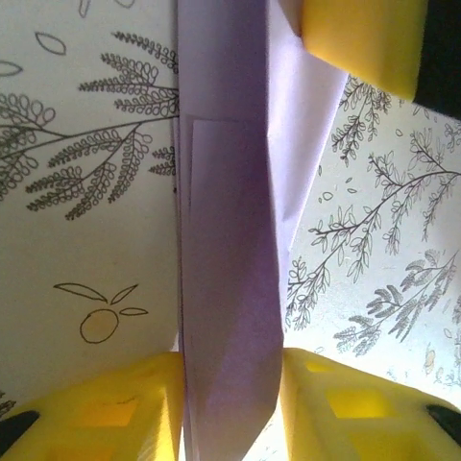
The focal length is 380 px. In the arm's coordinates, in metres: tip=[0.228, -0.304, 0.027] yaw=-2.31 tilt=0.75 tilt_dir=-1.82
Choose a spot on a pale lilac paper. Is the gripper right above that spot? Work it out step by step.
Pale lilac paper: pixel (233, 247)
Going straight down, the gripper lands at: (219, 360)
Gap right in the image ≈ 0.005 m
Gap up in the image ≈ 0.029 m
Image right, in the arm's axes = (cos(yaw), sin(yaw)) = (cos(-2.31), sin(-2.31)) = (-0.674, -0.739)
Image up, in the arm's axes = (-sin(yaw), cos(yaw)) = (0.739, -0.674)
Move = gap right * image right + gap up * image up = 0.005 * (-0.674, -0.739) + 0.029 * (0.739, -0.674) = (0.018, -0.023) m
New position = tip + move = (0.228, -0.304) + (0.018, -0.023) = (0.246, -0.327) m
Distance to move = sqrt(0.018^2 + (-0.023)^2) = 0.029 m
Lined up (within 0.02 m)? 0.029 >= 0.02, so no
